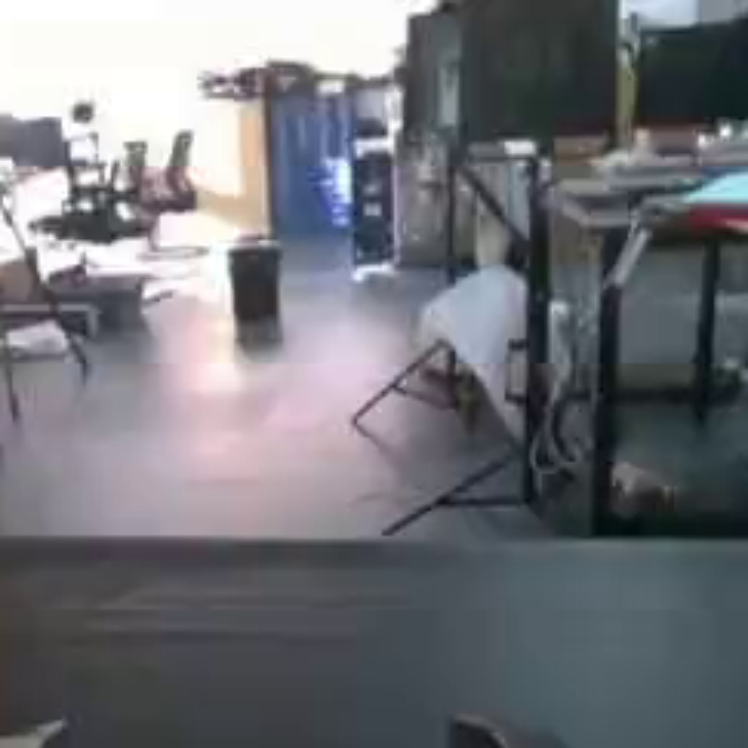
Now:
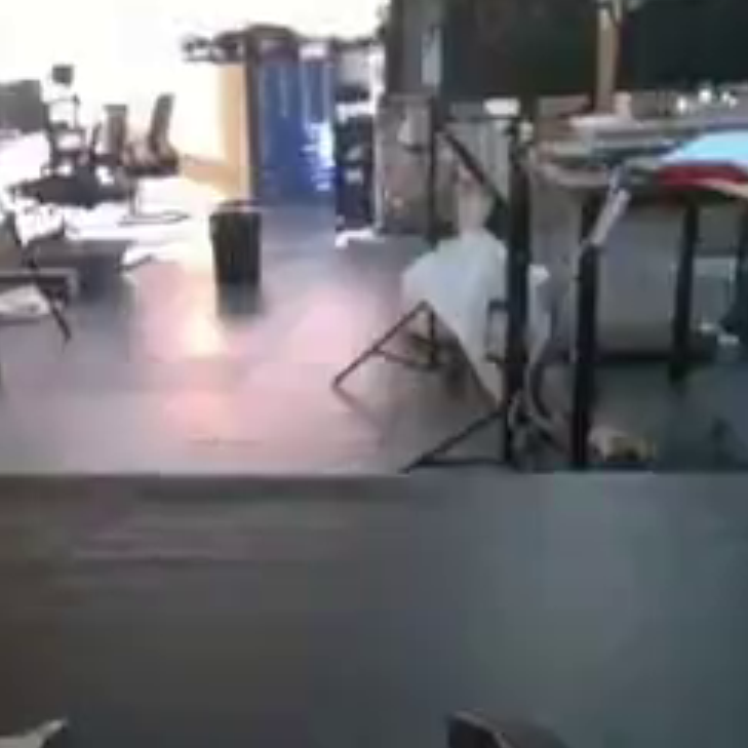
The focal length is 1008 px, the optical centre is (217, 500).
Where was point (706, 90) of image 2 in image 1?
[726, 127]
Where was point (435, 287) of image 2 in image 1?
[454, 325]
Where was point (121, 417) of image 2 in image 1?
[140, 454]
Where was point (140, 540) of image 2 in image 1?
[151, 609]
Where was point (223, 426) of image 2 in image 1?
[241, 463]
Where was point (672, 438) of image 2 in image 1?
[697, 476]
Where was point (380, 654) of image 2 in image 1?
[399, 741]
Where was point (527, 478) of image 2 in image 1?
[552, 545]
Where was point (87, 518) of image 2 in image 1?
[98, 585]
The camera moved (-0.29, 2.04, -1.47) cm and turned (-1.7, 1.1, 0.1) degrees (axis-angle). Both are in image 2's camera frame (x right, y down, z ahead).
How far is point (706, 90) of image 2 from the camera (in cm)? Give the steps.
Same point in image 1: (726, 127)
Lens distortion: small
Without the rotation = (726, 127) rotated by (1.7, -1.1, -0.1) degrees = (707, 95)
Shift in y = 95 - 90 = 5 px, too small to triangulate
Depth by eye ≈ 372.3 cm
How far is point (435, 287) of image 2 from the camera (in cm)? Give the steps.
Same point in image 1: (454, 325)
Lens distortion: small
Without the rotation = (454, 325) rotated by (1.7, -1.1, -0.1) degrees = (435, 294)
Shift in y = 294 - 287 = 7 px, too small to triangulate
Depth by eye ≈ 331.5 cm
